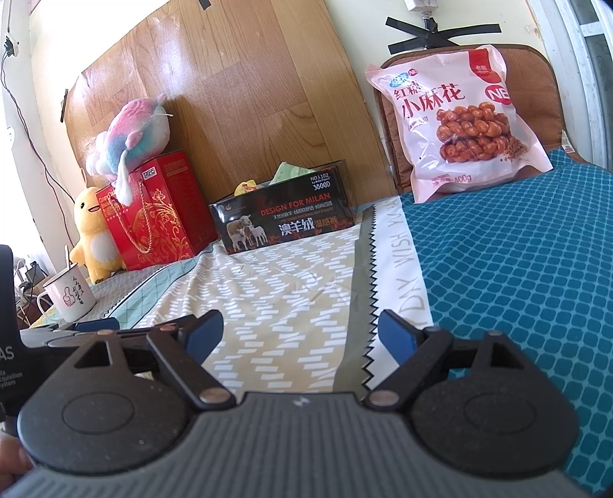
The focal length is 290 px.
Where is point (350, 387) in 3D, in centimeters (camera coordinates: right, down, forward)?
(2.7, 7.6, 13.9)

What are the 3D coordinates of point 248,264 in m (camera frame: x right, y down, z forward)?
(-0.065, 0.024, 0.362)

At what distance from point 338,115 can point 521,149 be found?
0.975ft

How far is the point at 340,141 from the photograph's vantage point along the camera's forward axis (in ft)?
1.543

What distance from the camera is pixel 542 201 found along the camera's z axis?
0.727 feet

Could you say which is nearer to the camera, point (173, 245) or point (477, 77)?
point (477, 77)

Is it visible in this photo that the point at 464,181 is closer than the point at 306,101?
Yes

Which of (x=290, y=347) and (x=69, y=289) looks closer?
(x=290, y=347)

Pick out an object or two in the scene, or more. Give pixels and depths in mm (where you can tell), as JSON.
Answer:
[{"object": "teal cover", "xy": [517, 268], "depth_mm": 166}, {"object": "white lettered strip", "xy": [402, 268], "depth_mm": 228}, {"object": "brown cushion", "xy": [536, 77]}, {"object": "pink snack bag", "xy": [460, 123], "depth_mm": 300}]

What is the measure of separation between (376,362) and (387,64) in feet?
1.478

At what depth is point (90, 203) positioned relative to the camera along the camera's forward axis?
0.505 m

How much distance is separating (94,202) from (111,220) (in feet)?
0.219

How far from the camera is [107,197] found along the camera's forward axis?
494 millimetres

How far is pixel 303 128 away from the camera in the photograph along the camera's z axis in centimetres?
46.5

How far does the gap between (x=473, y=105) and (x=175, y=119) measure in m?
0.538

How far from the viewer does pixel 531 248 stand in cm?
17.5

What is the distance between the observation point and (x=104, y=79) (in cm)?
48.8

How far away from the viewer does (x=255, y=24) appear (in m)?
0.392
